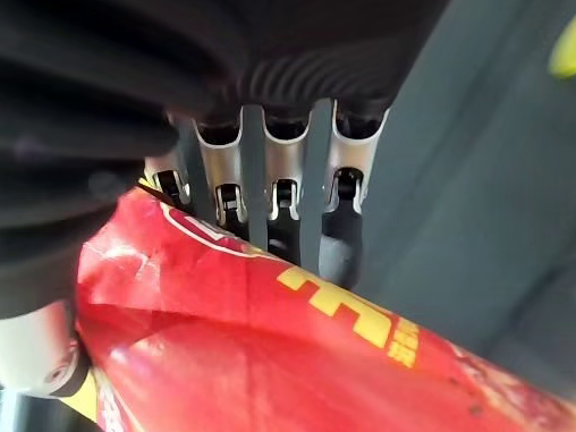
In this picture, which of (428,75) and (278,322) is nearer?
(278,322)

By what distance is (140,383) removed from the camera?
0.087m

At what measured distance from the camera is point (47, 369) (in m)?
0.078

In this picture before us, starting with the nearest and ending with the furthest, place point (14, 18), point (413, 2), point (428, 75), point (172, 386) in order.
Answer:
point (14, 18) → point (413, 2) → point (172, 386) → point (428, 75)

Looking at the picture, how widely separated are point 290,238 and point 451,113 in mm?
383

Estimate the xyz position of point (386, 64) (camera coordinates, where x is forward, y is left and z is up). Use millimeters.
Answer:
(82, -21, 32)

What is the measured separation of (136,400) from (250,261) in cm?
4.9

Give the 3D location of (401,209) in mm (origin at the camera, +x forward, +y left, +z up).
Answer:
(497, -150, 8)

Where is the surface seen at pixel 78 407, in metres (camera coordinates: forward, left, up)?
(0.096, 0.061, -0.056)

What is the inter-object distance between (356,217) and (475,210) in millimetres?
406

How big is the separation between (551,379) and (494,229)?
7.33 inches

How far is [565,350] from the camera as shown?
0.443 metres

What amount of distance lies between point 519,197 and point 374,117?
1.449 ft

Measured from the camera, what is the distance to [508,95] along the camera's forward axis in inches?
17.58

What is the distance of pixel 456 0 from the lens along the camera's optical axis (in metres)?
0.433

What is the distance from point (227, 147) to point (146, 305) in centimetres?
5.8

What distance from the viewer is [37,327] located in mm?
68

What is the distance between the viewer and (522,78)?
1.447 feet

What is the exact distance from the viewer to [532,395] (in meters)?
0.092

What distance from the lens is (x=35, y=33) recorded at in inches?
1.72

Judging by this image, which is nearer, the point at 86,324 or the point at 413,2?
the point at 413,2

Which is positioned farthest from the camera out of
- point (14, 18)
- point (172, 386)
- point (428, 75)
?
point (428, 75)

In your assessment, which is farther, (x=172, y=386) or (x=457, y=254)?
(x=457, y=254)
